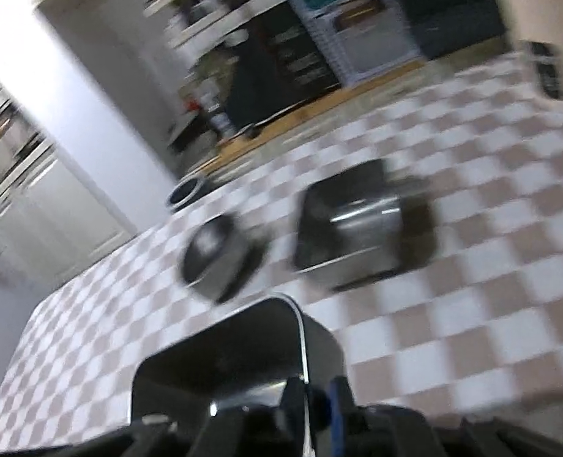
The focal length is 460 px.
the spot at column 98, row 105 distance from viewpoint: 215 centimetres
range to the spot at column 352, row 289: 40 centimetres
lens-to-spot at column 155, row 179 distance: 243 centimetres
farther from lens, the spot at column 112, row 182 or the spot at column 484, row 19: the spot at column 112, row 182
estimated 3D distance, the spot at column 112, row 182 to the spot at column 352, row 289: 229 centimetres
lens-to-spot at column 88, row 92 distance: 210 centimetres
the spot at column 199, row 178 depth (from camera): 228 centimetres
